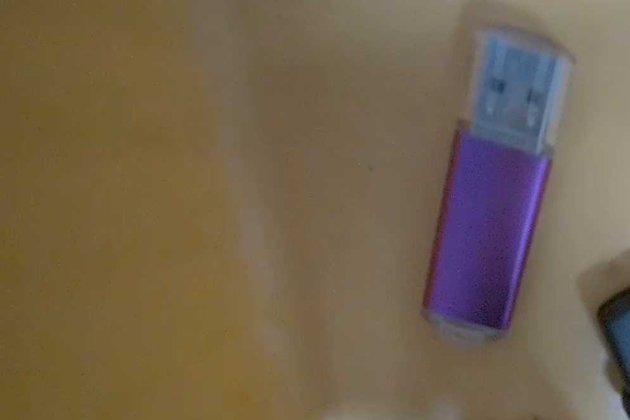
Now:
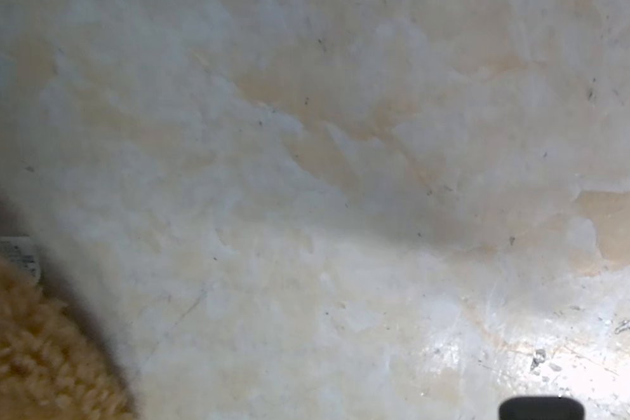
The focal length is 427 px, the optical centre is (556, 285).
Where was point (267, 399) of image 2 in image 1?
out of view
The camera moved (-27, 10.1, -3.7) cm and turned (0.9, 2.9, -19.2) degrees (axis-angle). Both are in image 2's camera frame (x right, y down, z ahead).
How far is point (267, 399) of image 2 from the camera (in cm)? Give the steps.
Same point in image 1: out of view, so can't triangulate
Depth by eye ~ 17.9 cm
